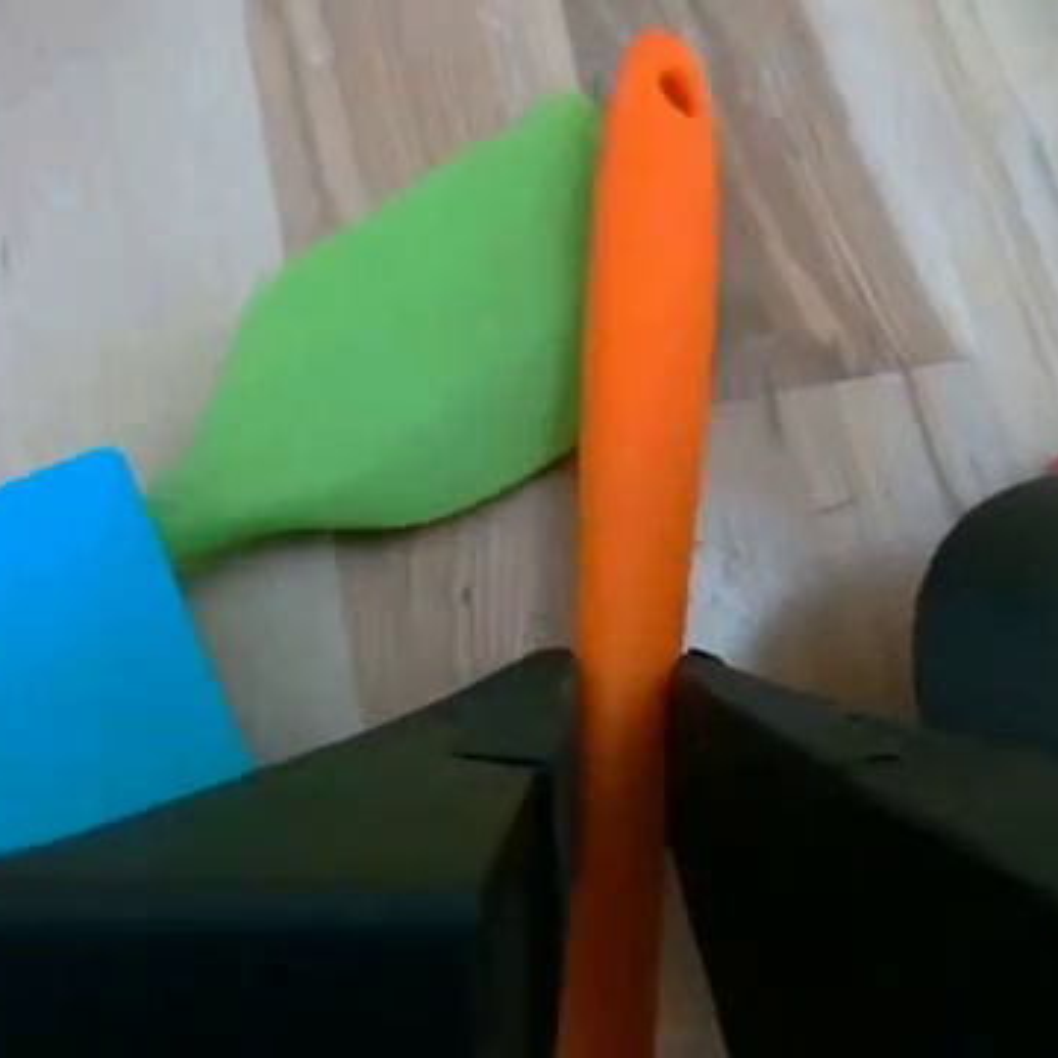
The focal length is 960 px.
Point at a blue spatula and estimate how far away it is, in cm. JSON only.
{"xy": [10, 692], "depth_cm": 9.1}
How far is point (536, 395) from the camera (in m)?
0.111
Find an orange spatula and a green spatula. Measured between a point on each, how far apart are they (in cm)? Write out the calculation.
Orange spatula: pixel (633, 351), depth: about 10.2 cm
Green spatula: pixel (392, 371), depth: about 11.0 cm
Gap in the image plane: about 2.7 cm
Depth gap = 11.0 - 10.2 = 0.8 cm
Straight-line distance = sqrt(gap in the image plane^2 + depth gap^2) = sqrt(2.7^2 + 0.8^2) = 2.8 cm
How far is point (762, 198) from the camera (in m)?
0.124
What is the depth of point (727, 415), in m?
0.117
